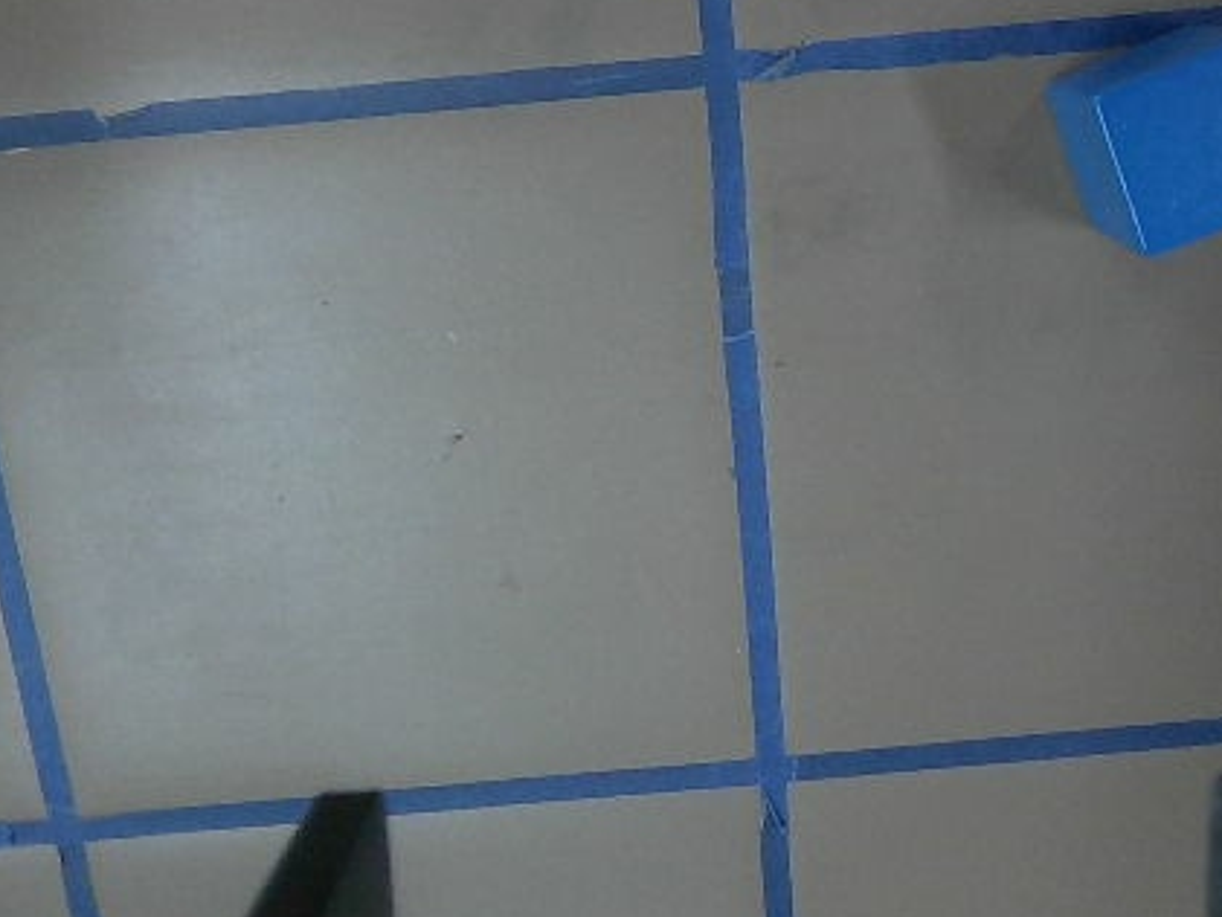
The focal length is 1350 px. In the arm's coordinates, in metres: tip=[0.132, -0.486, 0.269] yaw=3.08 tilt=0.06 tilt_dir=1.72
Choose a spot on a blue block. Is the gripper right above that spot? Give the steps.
Blue block: at (1179, 137)
Going straight down, the gripper lands at: (718, 360)
Gap right in the image ≈ 0.126 m
Gap up in the image ≈ 0.070 m
Image right, in the arm's axes = (cos(yaw), sin(yaw)) = (cos(3.08), sin(3.08)) = (-0.998, 0.062)
Image up, in the arm's axes = (-sin(yaw), cos(yaw)) = (-0.062, -0.998)
Move = gap right × image right + gap up × image up = 0.126 × (-0.998, 0.062) + 0.070 × (-0.062, -0.998) = (-0.130, -0.062) m
New position = tip + move = (0.132, -0.486) + (-0.130, -0.062) = (0.002, -0.548) m
Distance to move = √((-0.130)² + (-0.062)²) = 0.144 m
Lined up (within 0.02 m)? 0.144 ≥ 0.02, so no
